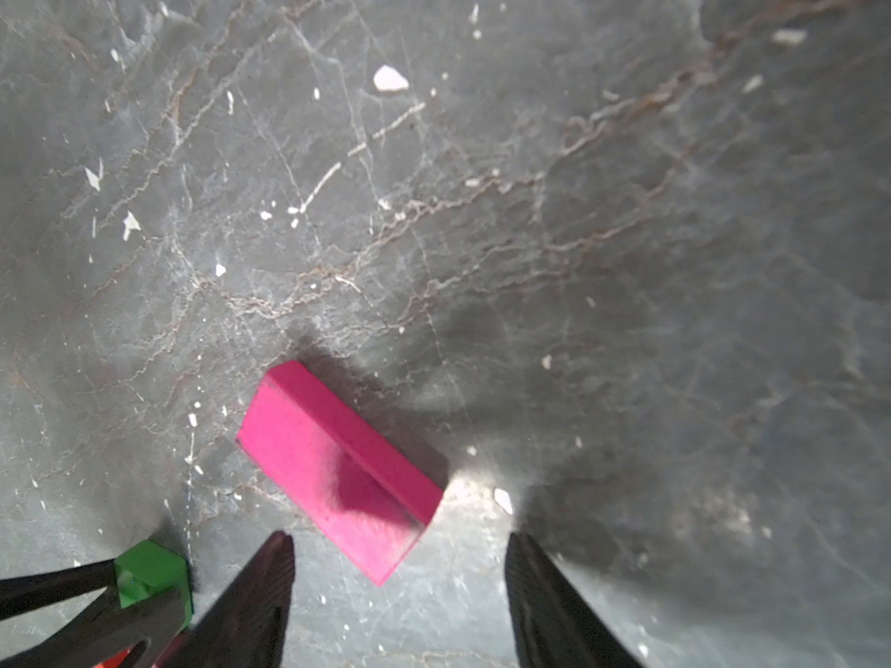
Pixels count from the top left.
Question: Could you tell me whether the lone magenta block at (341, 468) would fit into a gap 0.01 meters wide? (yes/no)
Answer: no

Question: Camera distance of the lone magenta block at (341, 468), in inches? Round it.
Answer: around 4 inches

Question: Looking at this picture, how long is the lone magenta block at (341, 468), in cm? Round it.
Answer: around 6 centimeters

